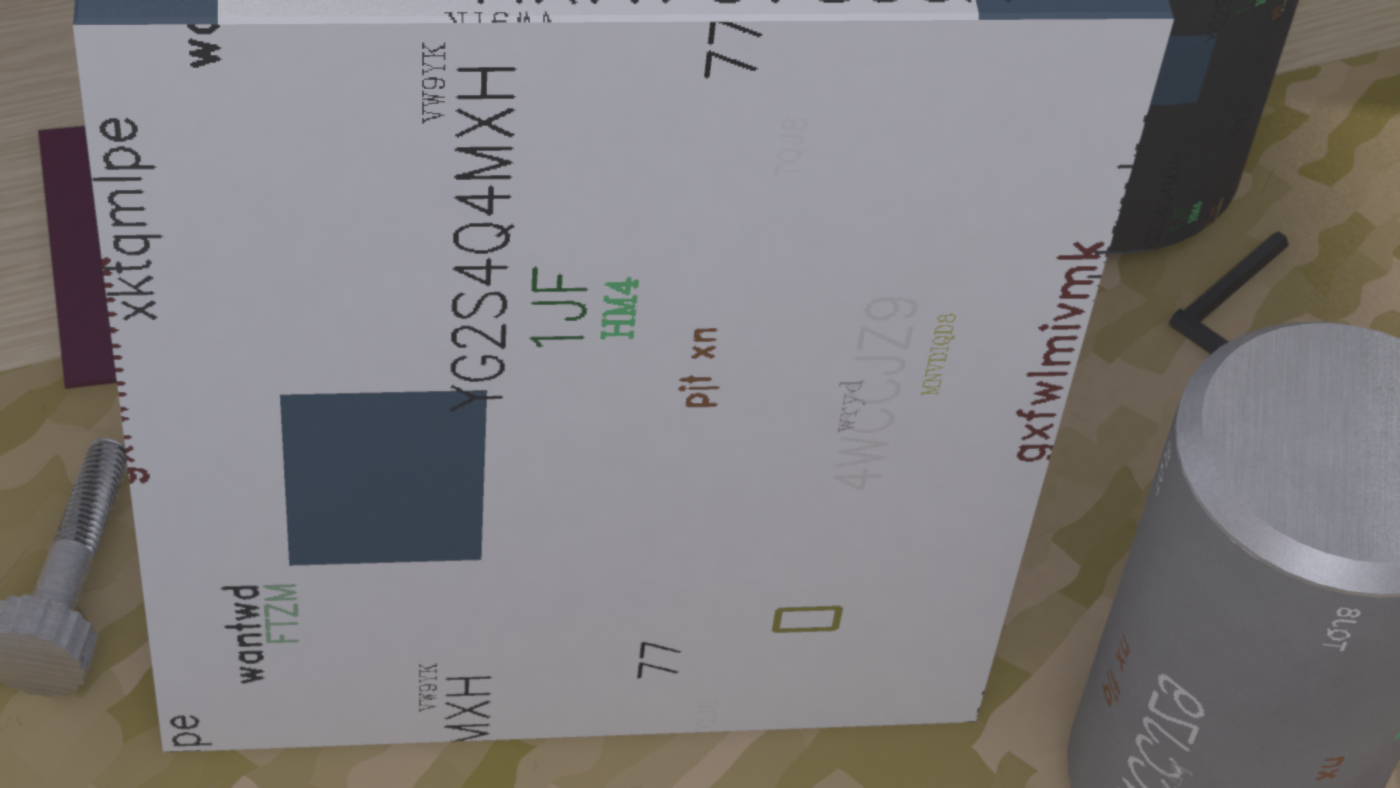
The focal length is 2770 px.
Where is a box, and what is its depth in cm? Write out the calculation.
Position in the image: (594, 349)
Edges: (116, 376), (1072, 376)
Size in the image = 1072 − 116 = 956 px
Actual size ≈ 17.8 cm
Depth = focal length × actual size / size in the image = 2770 × 17.8 / 956 = 51.6 cm
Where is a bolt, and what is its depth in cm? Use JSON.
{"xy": [49, 617], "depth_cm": 59.0}
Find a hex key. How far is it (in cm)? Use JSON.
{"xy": [1222, 292], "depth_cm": 70.4}
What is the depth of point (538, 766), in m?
0.602
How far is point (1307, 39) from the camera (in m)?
0.775
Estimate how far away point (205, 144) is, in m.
0.458
